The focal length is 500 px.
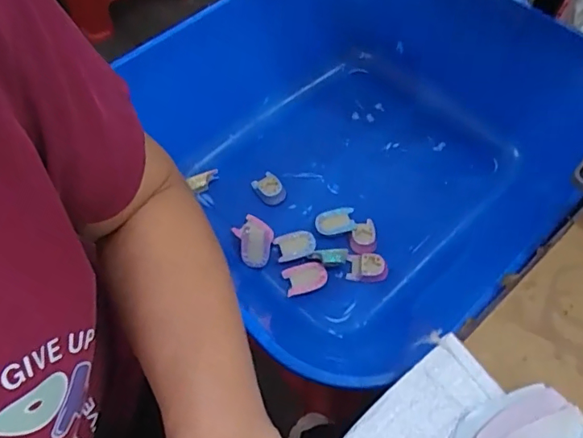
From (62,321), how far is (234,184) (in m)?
0.533

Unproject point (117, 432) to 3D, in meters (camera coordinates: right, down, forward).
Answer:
(-0.142, 0.175, 0.409)

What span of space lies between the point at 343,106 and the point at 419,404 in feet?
1.850

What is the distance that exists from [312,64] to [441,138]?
250 millimetres

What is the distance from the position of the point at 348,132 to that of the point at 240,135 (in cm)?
17.6

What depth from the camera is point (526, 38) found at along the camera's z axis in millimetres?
775

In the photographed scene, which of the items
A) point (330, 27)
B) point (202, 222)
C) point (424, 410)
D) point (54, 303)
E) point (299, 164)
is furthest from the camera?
point (330, 27)

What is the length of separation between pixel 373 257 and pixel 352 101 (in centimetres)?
30.4

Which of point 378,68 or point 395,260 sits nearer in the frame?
point 395,260

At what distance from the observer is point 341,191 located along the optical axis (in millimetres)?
745

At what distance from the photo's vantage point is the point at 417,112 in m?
0.820

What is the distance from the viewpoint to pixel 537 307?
0.410m

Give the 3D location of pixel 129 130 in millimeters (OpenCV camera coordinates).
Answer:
(-95, -52, 292)

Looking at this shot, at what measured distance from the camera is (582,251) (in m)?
0.433

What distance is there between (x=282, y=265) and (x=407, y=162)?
273mm

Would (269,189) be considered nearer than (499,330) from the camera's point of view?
No

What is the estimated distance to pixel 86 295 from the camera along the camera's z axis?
24.4 cm

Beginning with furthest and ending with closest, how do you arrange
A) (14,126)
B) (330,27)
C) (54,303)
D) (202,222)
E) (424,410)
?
(330,27)
(424,410)
(202,222)
(54,303)
(14,126)

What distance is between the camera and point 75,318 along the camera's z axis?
238mm

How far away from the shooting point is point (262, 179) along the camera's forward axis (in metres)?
0.742

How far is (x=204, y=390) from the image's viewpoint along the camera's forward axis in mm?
262

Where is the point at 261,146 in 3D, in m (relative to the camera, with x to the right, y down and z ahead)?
(-0.049, -0.116, 0.804)

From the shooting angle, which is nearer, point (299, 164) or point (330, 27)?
point (299, 164)
